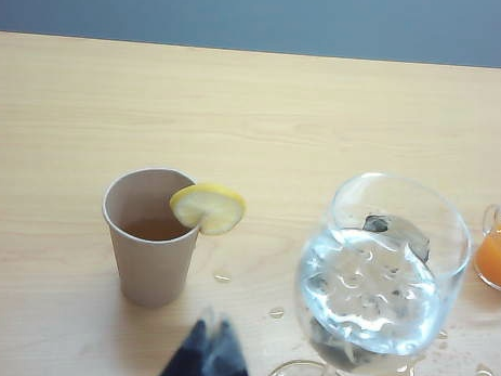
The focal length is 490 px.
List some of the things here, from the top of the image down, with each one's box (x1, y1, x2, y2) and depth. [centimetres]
1. beige cup: [103, 168, 198, 308]; 33.7 cm
2. lemon slice: [170, 183, 246, 235]; 34.8 cm

